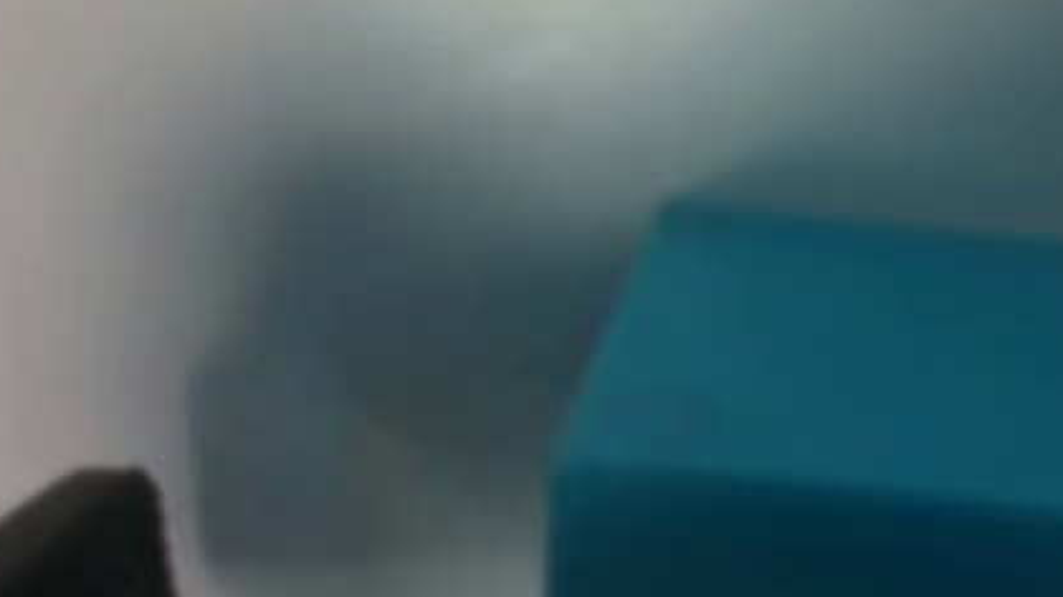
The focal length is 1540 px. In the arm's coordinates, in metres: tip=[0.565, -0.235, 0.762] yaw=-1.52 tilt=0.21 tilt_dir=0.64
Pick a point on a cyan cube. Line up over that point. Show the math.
Cyan cube: at (909, 436)
Going straight down, the gripper lands at: (768, 517)
Error right in the picture: about 0.010 m
Error up in the picture: about 0.018 m
Picture right, in the arm's axes = (cos(yaw), sin(yaw)) = (cos(-1.52), sin(-1.52)) = (0.051, -0.999)
Picture up, in the arm's axes = (-sin(yaw), cos(yaw)) = (0.999, 0.051)
Move = error right * picture right + error up * picture up = 0.010 * (0.051, -0.999) + 0.018 * (0.999, 0.051) = (0.018, -0.009) m
New position = tip + move = (0.565, -0.235) + (0.018, -0.009) = (0.583, -0.244) m
Length of the move = sqrt(0.018^2 + (-0.009)^2) = 0.02012 m
Already lined up (within 0.02 m)? 0.02012 >= 0.02, so no
